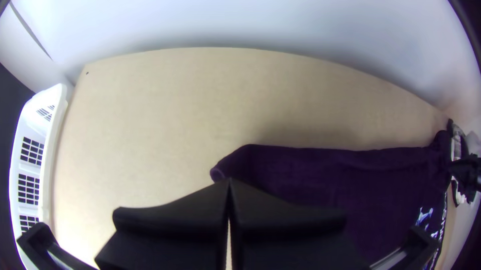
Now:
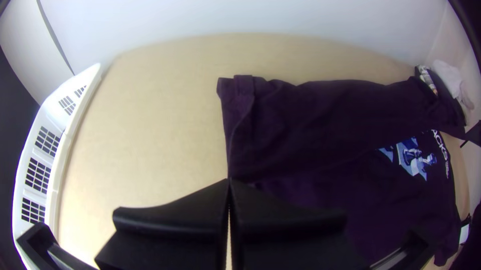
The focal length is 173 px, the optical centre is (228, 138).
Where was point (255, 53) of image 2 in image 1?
[284, 112]
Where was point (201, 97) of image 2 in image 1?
hidden
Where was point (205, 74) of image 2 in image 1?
[197, 159]
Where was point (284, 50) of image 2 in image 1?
[329, 106]
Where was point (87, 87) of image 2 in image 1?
[49, 134]
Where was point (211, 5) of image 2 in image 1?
out of view
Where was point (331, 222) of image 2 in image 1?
on the gripper
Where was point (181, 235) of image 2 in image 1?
on the gripper
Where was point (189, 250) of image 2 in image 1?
on the gripper
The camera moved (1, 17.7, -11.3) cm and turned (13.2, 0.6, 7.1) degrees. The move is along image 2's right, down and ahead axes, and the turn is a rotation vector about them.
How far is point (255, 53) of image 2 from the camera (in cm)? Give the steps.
Same point in image 1: (284, 112)
Lens distortion: too large to triangulate
Depth by eye ≈ 31.3 cm
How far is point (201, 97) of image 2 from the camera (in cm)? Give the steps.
Same point in image 1: hidden, so can't triangulate
Depth by eye ≈ 25.5 cm
